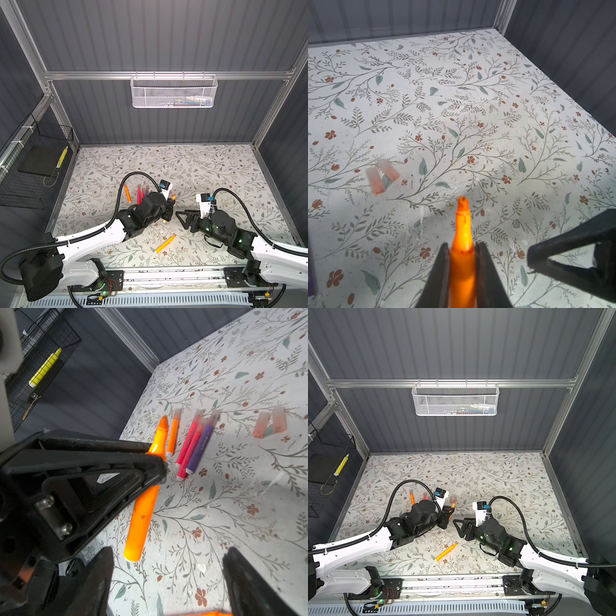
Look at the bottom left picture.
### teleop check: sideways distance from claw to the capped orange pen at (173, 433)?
Right by 1.5 cm.

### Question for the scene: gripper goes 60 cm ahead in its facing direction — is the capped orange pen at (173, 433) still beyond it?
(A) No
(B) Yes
A

